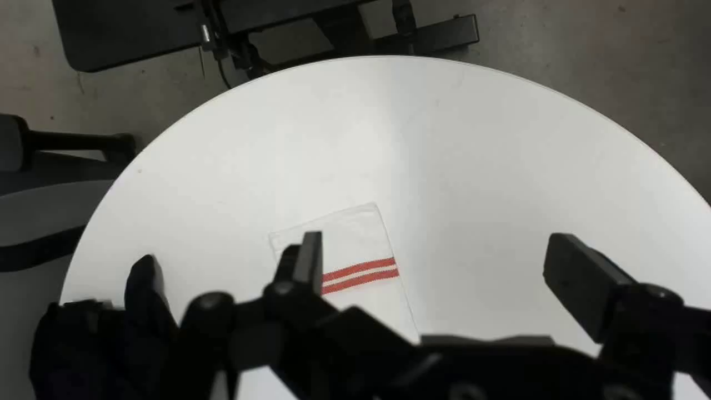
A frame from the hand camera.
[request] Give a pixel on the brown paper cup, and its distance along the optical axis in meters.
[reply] I can't find the brown paper cup in this picture.
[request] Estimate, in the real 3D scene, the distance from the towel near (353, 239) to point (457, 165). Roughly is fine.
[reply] 0.15 meters
